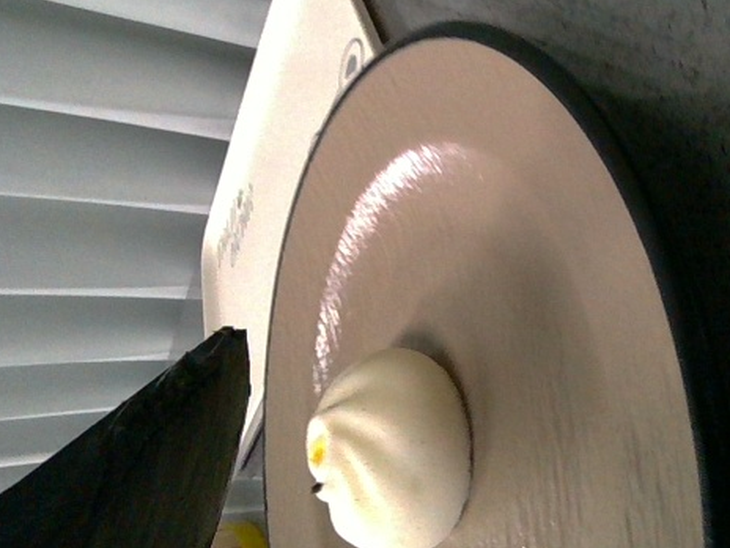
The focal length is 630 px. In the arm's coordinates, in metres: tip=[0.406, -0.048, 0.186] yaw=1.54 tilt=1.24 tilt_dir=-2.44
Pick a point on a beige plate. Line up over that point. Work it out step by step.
Beige plate: pixel (461, 229)
Going straight down, the gripper lands at: (622, 351)
Offset right in the image ≈ -0.080 m
Offset up in the image ≈ 0.039 m
Image right, in the arm's axes = (cos(yaw), sin(yaw)) = (cos(1.54), sin(1.54)) = (0.031, 1.000)
Image up, in the arm's axes = (-sin(yaw), cos(yaw)) = (-1.000, 0.031)
Move = offset right * image right + offset up * image up = -0.080 * (0.031, 1.000) + 0.039 * (-1.000, 0.031) = (-0.041, -0.079) m
Goal = tip + move = (0.406, -0.048) + (-0.041, -0.079) = (0.365, -0.127) m
Length of the move = sqrt((-0.041)^2 + (-0.079)^2) = 0.089 m
Lined up before the move (within 0.02 m)? 0.089 >= 0.02, so no
